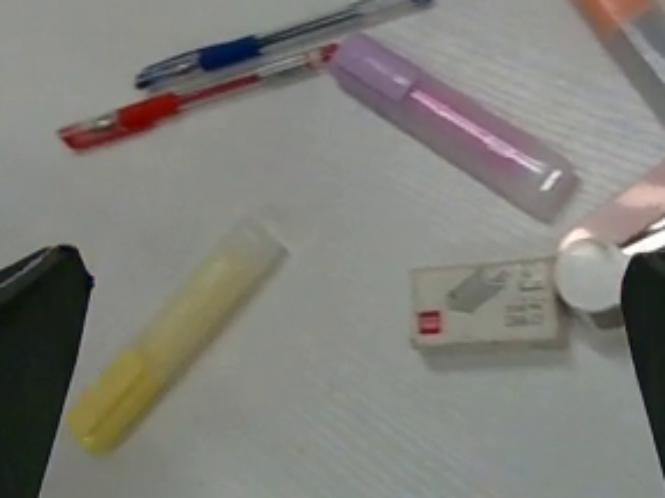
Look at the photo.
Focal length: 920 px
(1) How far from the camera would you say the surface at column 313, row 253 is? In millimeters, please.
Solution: 379 mm.
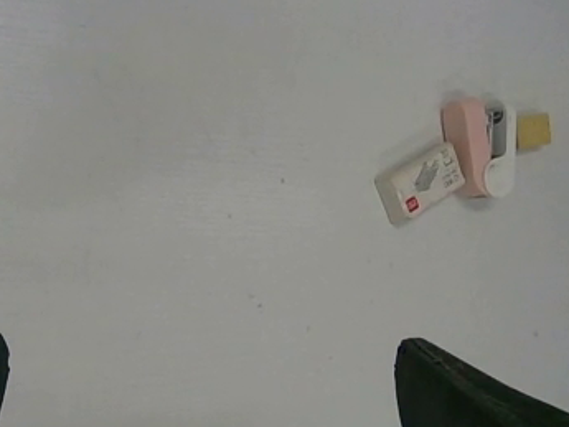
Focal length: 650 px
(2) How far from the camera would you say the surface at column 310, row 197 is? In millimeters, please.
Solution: 386 mm.
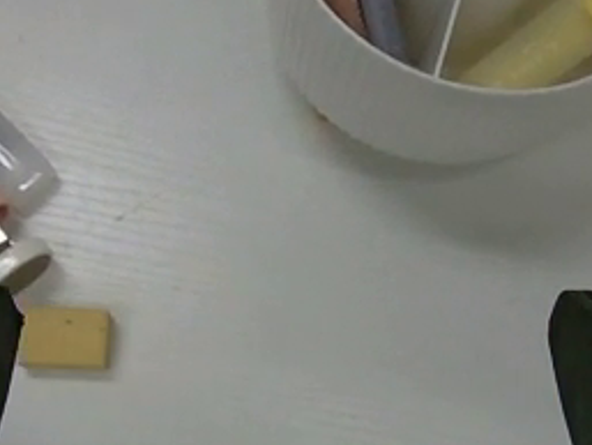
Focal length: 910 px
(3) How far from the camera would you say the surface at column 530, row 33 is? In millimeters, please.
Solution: 324 mm.
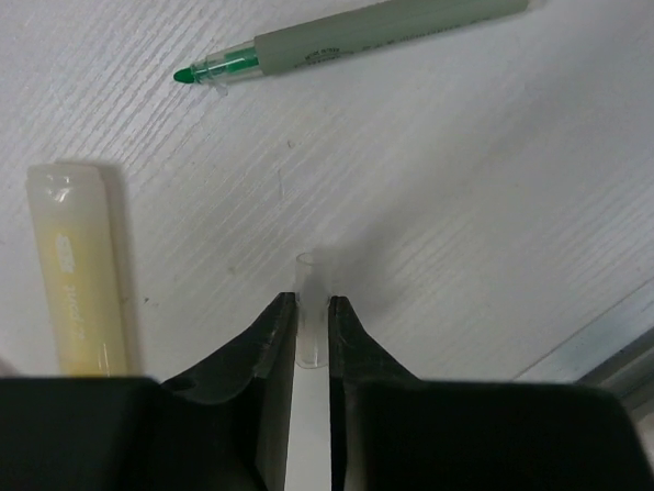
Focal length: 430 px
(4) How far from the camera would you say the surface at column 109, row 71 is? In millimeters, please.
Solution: 130 mm.
